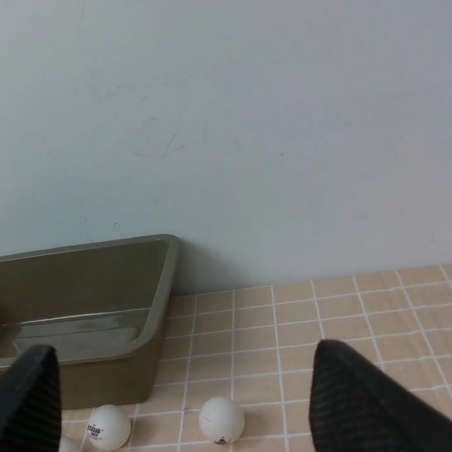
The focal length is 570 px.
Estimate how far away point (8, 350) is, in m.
0.71
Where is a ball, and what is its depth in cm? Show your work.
Location: (220, 413)
Opposite edges: (199, 420), (244, 420)
Size in the image = 244 − 199 = 45 px
Physical size ≈ 3.9 cm
Distance = focal length × physical size ÷ size in the image = 570 × 3.9 ÷ 45 = 49.4 cm
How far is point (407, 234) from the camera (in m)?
0.65
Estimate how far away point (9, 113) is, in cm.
66.0
